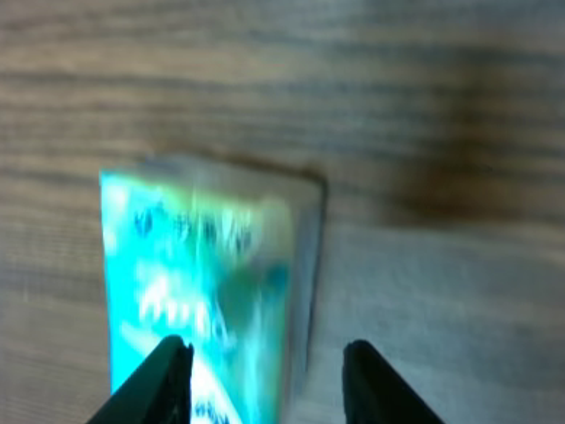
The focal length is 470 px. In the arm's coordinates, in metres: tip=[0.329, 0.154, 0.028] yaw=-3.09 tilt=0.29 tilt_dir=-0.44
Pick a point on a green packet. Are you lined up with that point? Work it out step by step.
Green packet: pixel (208, 221)
Spot straight below the gripper: (305, 300)
Offset right in the image: about -0.021 m
Offset up in the image: about 0.024 m
Image right, in the arm's axes = (cos(yaw), sin(yaw)) = (cos(-3.09), sin(-3.09)) = (-0.999, -0.052)
Image up, in the arm's axes = (-sin(yaw), cos(yaw)) = (0.052, -0.999)
Move = offset right * image right + offset up * image up = -0.021 * (-0.999, -0.052) + 0.024 * (0.052, -0.999) = (0.022, -0.023) m
Target = tip + move = (0.329, 0.154) + (0.022, -0.023) = (0.351, 0.131) m
Length of the move = sqrt(0.022^2 + (-0.023)^2) = 0.032 m
Lined up (within 0.02 m)? 0.032 >= 0.02, so no
